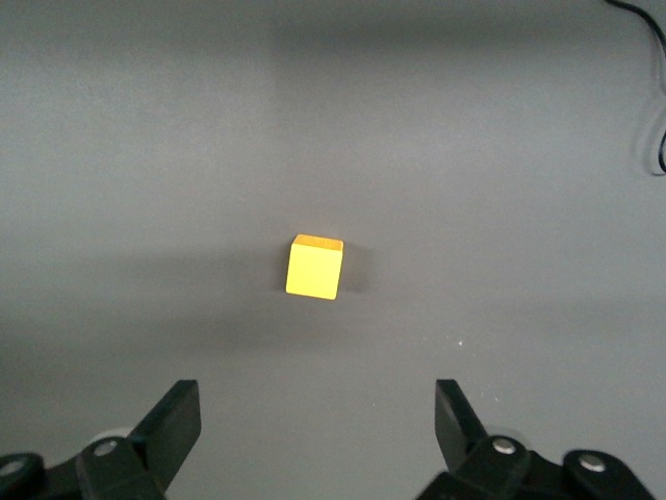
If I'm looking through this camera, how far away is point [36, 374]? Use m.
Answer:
Its depth is about 0.476 meters.
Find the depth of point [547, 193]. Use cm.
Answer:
I'd say 42.0 centimeters.
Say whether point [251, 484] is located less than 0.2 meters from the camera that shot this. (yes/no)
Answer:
no
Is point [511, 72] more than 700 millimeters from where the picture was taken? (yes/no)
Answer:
no
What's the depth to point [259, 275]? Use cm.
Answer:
That's 44.4 centimeters.
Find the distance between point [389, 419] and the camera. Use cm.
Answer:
Looks like 48.6 centimeters.
